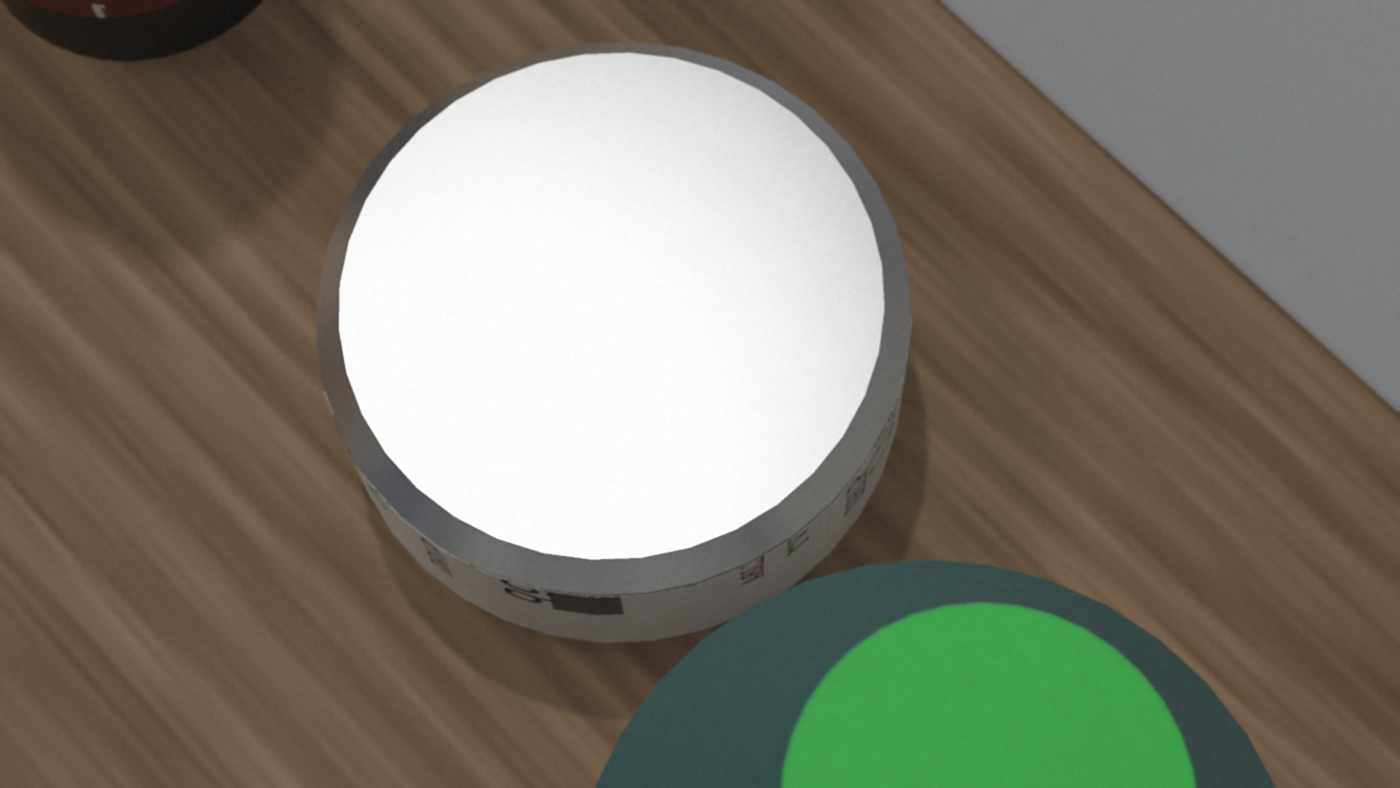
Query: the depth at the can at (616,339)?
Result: roughly 35.1 centimetres
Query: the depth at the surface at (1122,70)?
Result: roughly 129.0 centimetres
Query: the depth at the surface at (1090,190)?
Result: roughly 39.5 centimetres
